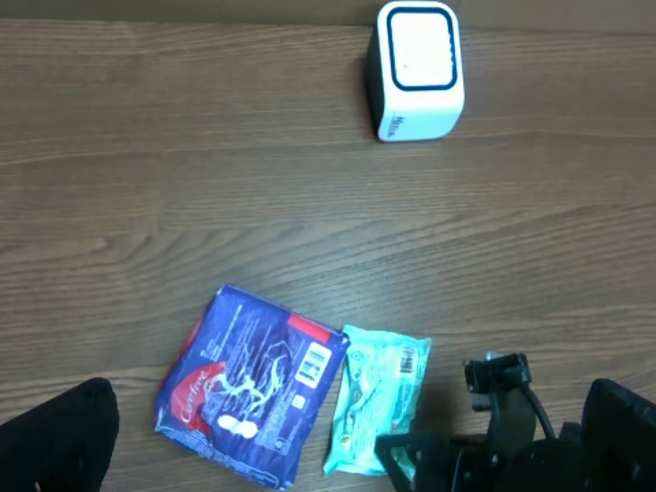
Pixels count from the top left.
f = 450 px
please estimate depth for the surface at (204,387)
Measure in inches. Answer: 13.4
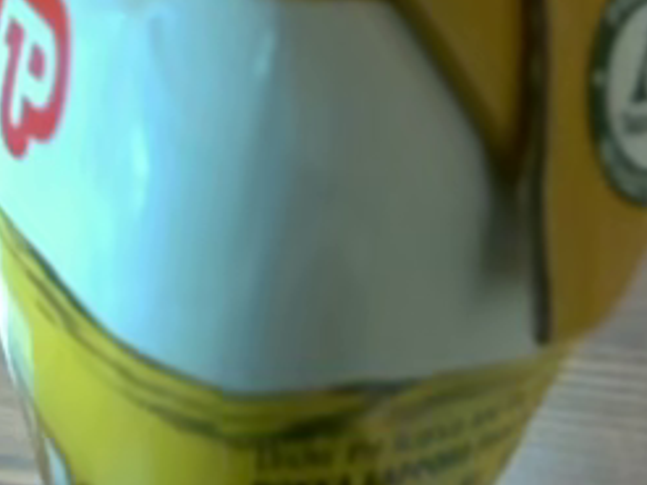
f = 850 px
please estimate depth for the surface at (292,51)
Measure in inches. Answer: 1.9
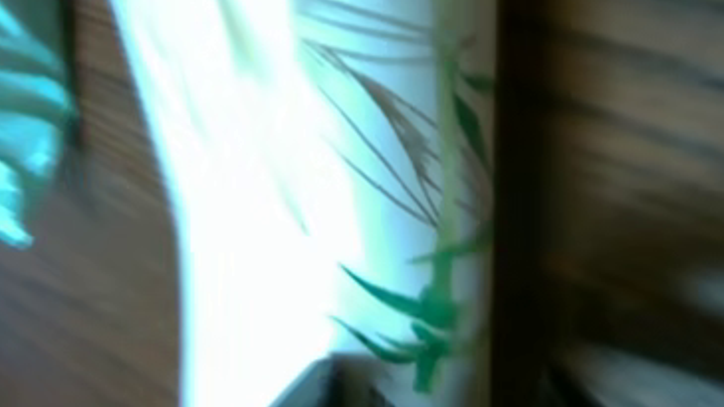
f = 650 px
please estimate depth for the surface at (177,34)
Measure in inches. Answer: 3.5
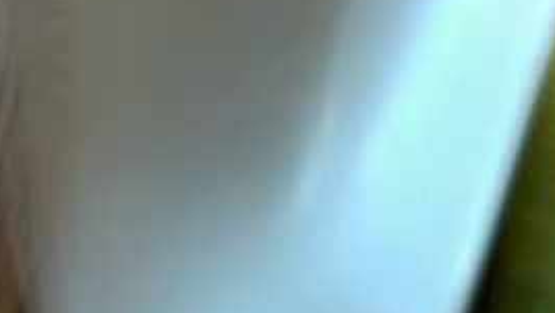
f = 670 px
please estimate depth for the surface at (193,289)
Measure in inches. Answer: 5.2
